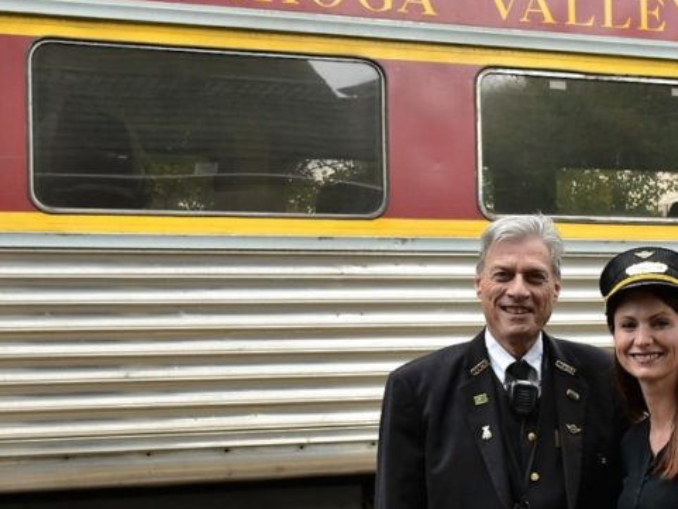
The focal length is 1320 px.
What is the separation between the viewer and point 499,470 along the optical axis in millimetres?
2764

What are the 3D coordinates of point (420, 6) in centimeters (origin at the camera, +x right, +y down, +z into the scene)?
(35, -106, 569)

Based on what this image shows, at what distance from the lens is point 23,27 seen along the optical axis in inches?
206

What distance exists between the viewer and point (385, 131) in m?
5.59

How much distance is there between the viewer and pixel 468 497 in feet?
9.02

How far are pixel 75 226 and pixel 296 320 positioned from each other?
93 cm

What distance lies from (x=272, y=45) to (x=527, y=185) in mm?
1265

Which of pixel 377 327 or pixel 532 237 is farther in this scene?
pixel 377 327

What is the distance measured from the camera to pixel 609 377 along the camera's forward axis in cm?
291

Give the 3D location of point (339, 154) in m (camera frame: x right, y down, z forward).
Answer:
(0.00, -0.42, 5.58)

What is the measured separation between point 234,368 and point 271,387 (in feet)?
0.56

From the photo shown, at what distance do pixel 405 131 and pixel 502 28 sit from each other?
656 millimetres

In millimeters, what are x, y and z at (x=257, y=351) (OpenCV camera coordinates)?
(-324, 390, 5348)

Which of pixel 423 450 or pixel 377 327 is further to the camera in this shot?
pixel 377 327

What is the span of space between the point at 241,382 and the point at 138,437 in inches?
17.9

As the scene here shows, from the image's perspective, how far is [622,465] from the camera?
2.80m

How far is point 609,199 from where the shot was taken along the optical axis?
5.92 metres

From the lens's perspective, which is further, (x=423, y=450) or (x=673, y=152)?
(x=673, y=152)

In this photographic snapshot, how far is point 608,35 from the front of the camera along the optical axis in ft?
19.4

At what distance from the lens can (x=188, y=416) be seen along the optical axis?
525 cm

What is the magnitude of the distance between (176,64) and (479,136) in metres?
1.30
